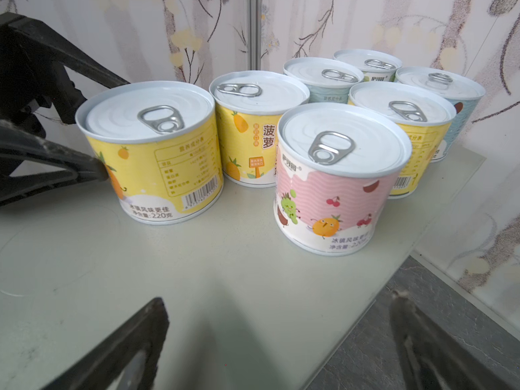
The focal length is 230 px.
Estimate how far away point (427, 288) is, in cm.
50.6
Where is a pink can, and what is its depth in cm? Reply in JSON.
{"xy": [344, 150], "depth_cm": 12.1}
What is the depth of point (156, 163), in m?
0.124
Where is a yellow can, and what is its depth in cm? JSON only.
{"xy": [148, 124], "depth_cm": 12.9}
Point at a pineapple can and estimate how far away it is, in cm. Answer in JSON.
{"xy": [424, 114], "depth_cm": 16.0}
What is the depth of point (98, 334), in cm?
10.6
